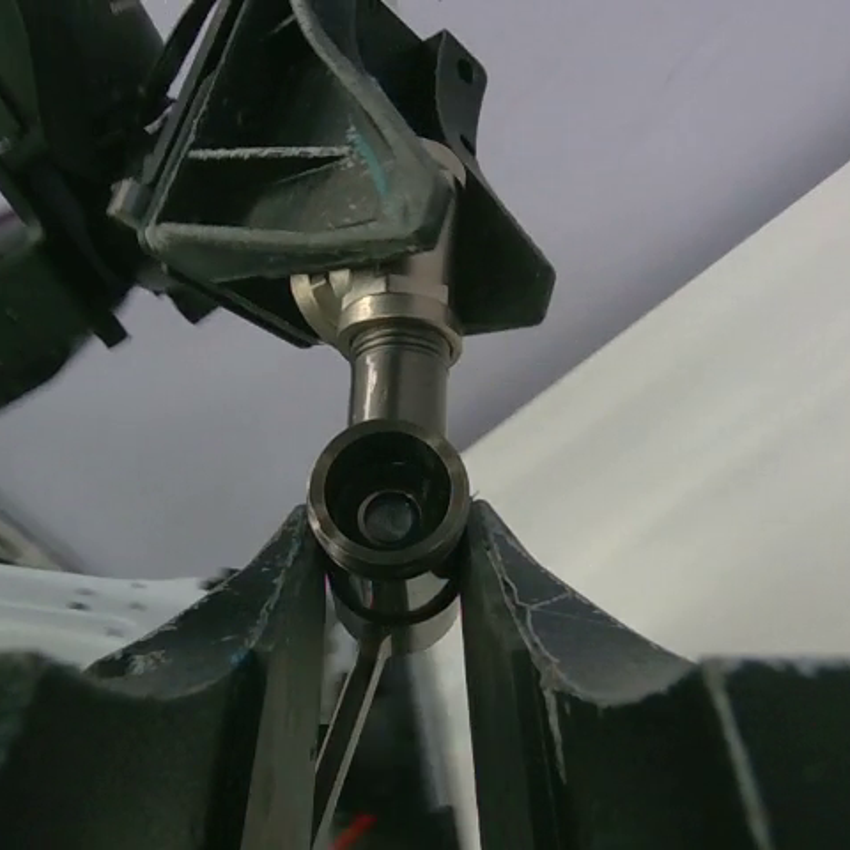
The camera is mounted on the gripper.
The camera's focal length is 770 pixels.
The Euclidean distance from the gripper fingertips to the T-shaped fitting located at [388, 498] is 1.5 centimeters.
